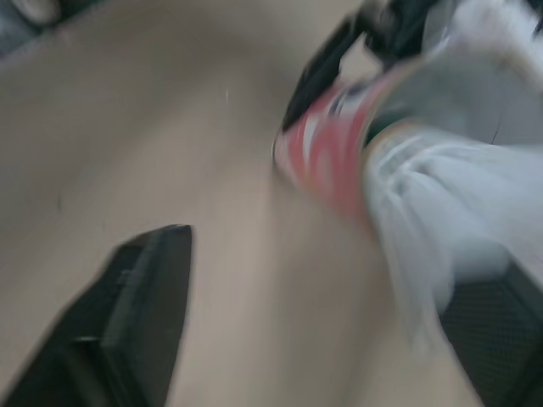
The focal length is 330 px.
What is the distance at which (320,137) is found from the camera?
146 mm

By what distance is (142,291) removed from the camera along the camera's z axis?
0.062m

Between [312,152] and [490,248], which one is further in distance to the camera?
[312,152]

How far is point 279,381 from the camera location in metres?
0.188

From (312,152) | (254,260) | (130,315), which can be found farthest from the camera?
(254,260)

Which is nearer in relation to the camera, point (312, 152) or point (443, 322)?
point (443, 322)

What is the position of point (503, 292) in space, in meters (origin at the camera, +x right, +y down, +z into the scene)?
(0.045, 0.017, 0.064)

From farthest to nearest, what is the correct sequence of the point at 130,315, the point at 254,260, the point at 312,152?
the point at 254,260, the point at 312,152, the point at 130,315

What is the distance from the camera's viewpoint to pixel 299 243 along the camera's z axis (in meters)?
0.222

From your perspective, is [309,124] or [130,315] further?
[309,124]

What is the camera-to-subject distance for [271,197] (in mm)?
222

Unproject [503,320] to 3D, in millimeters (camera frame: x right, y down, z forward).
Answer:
(45, 23, 64)

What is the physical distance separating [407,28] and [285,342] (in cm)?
18.4

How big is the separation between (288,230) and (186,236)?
13.9cm

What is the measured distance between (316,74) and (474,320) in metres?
0.165

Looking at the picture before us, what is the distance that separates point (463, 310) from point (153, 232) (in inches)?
2.87

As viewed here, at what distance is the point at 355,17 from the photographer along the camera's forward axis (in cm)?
18.4

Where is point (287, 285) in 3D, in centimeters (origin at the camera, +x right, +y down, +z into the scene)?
(0.9, 5.2, 21.0)

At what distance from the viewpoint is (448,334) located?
77 mm

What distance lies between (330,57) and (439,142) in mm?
119

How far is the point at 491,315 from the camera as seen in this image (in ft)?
0.218

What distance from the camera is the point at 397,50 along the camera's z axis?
0.174 m

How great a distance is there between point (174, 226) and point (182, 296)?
0.057 feet
